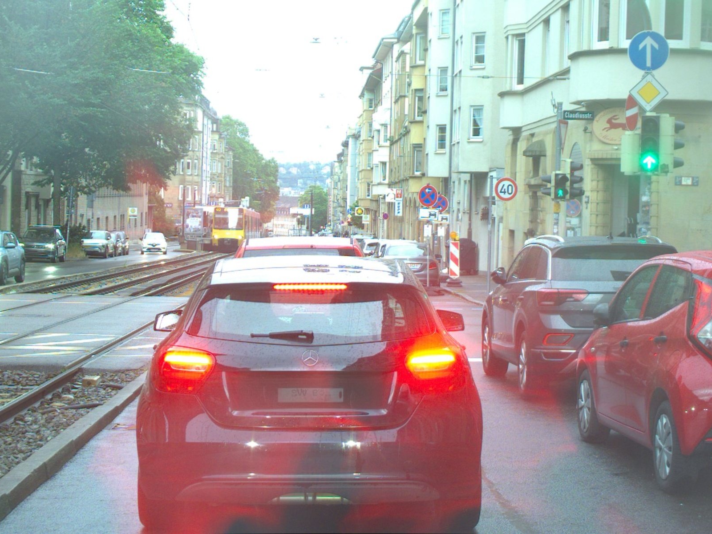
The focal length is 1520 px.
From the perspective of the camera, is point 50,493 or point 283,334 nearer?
point 283,334

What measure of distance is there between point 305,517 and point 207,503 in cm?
56

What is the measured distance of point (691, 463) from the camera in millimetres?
8897

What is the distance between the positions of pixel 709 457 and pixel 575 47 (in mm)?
33432

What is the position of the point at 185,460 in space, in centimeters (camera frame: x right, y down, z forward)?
(-83, 93, 739)

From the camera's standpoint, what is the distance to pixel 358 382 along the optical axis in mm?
7401

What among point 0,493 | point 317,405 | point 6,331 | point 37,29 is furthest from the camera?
point 37,29

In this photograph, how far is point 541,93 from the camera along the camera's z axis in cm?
4676

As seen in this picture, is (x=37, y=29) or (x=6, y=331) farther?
(x=37, y=29)

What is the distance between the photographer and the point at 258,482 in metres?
7.28

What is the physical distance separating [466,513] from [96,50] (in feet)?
174

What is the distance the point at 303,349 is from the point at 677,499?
9.42 ft

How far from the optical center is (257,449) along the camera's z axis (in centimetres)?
732

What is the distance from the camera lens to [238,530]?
7.36m

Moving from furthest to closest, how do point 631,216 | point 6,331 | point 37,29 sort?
point 37,29 > point 631,216 > point 6,331

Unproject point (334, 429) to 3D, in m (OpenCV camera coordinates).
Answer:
(-0.10, 0.78, 7.40)

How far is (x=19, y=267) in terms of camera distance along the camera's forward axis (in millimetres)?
43541

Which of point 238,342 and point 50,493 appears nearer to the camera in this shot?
point 238,342

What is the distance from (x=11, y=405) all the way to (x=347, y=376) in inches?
310

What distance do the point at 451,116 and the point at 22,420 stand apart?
60670mm

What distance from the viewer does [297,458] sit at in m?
7.32

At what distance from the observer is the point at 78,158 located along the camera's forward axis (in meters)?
77.7

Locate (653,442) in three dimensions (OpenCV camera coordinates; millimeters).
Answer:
(1881, 1099, 9664)
